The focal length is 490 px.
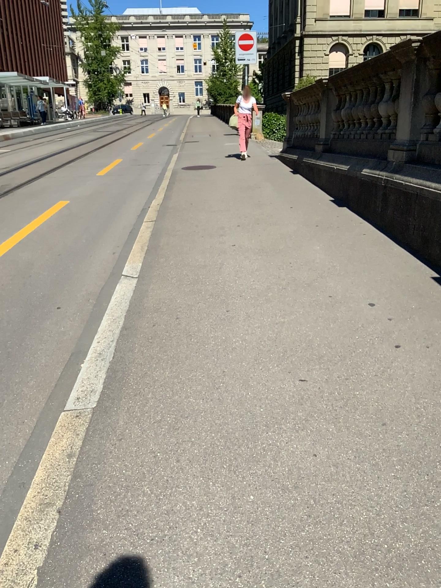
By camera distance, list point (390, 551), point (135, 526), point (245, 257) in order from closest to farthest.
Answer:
point (390, 551) < point (135, 526) < point (245, 257)

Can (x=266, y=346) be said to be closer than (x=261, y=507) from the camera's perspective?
No

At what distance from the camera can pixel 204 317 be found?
124 inches

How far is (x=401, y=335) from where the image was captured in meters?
2.81

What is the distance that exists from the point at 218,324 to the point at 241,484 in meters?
1.37

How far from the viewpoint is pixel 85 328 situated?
3.32m

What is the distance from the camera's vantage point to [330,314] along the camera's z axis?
3100 millimetres

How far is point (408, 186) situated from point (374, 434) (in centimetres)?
285

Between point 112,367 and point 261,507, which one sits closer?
point 261,507

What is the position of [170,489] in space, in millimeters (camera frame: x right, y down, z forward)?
(-187, 716, 1782)

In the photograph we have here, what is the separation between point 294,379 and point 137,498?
99 cm

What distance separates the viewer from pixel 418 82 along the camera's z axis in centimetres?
455

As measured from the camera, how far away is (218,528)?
1.61 m

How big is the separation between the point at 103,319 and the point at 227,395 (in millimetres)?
1334

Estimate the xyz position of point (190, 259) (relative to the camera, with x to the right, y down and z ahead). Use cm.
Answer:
(-26, -28, 421)

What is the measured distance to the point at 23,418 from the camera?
2.41 m

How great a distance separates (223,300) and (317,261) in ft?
3.39

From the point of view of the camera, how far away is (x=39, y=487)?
6.09 ft

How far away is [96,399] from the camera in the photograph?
2355mm

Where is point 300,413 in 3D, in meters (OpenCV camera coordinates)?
(0.35, 0.53, 2.16)

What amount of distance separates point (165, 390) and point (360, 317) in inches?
53.4

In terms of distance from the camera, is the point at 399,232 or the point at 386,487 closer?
the point at 386,487

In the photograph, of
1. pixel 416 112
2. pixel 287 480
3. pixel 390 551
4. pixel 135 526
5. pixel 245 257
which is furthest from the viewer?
pixel 416 112
